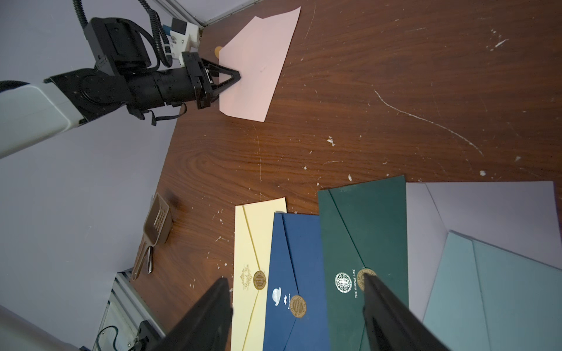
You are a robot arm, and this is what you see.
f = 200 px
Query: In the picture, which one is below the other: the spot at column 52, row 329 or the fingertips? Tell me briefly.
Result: In the picture, the spot at column 52, row 329 is below the fingertips.
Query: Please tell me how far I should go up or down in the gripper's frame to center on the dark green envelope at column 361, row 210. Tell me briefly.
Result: Move the gripper 0.066 metres down.
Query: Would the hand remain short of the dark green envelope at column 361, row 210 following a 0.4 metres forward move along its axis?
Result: no
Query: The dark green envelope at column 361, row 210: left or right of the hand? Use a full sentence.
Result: For alignment with the dark green envelope at column 361, row 210, the direction of travel is right.
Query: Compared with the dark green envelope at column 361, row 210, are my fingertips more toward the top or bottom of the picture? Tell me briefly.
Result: The fingertips are nearer the bottom of the picture than the dark green envelope at column 361, row 210.
